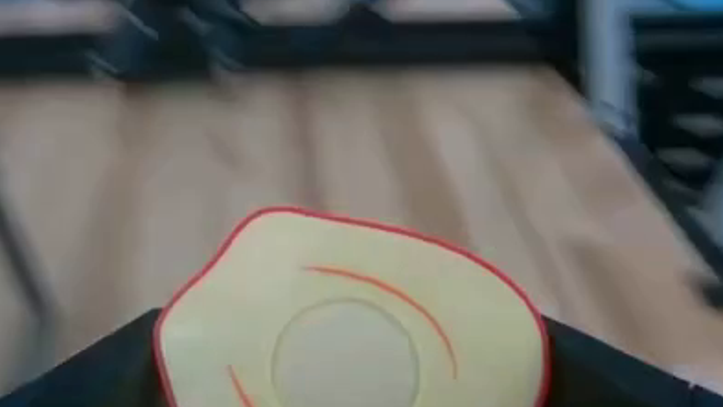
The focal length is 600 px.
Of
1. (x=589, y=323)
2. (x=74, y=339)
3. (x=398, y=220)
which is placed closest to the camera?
(x=74, y=339)

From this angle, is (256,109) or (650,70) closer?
(256,109)

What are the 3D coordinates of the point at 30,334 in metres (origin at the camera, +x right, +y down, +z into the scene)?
(-0.187, 0.074, 0.314)

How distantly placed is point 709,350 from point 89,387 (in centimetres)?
36.2

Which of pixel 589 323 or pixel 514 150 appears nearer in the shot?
pixel 589 323

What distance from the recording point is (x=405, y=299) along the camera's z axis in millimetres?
93

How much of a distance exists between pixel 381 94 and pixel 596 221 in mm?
207

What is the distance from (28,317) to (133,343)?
292mm

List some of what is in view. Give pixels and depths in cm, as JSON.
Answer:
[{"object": "half apple", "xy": [350, 376], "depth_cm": 8.6}]

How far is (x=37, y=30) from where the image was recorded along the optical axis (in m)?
0.56

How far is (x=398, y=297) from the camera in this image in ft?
0.31

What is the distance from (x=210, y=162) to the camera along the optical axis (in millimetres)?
443

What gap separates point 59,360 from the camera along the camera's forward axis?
0.998 ft

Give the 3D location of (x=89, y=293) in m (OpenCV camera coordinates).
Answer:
(-0.164, 0.054, 0.340)

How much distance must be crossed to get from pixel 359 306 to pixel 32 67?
1.786 ft

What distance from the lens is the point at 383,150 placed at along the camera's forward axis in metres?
0.47

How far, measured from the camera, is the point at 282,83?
534 mm

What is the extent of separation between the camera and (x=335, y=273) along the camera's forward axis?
9.4 centimetres
